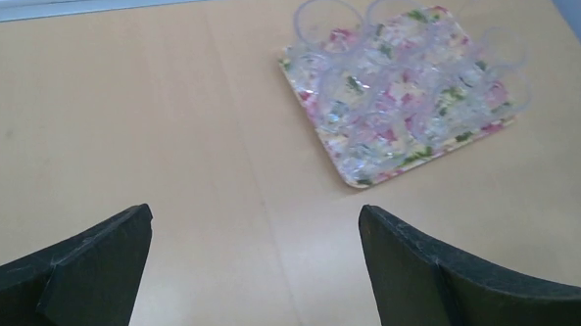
TCP lateral offset to the flowered tray at pixel (333, 141) (inches; positive means right)	3.4
the flowered tray at pixel (333, 141) forward separation from fingertips along the approach axis (inches)	9.7
